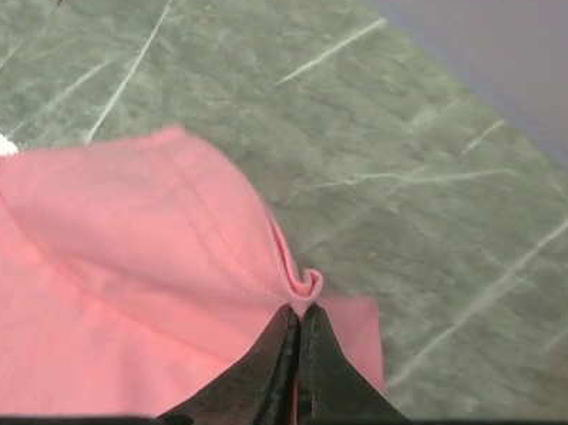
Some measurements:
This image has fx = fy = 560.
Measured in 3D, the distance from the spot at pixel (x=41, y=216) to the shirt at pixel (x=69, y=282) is 3.1 centimetres.
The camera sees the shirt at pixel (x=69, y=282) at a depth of 25.1 centimetres.
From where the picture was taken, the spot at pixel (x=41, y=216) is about 24.5 centimetres away.
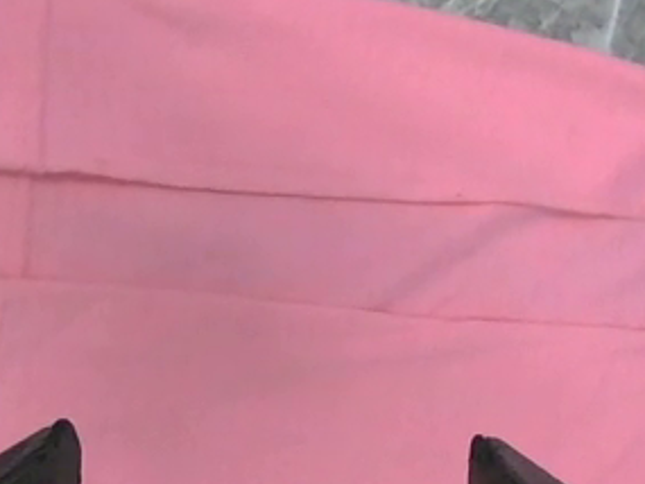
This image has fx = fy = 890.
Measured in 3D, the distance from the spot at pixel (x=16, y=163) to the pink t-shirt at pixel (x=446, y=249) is 17.7 centimetres.
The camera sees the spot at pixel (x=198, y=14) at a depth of 34.2 centimetres.
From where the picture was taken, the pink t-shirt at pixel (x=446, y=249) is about 38.1 centimetres away.
